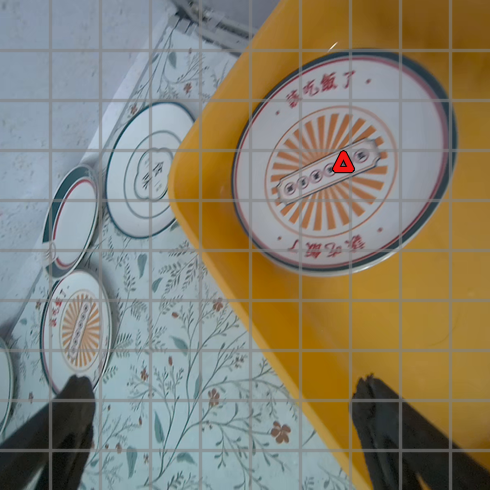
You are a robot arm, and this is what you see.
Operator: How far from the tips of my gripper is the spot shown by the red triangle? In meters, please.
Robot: 0.196 m
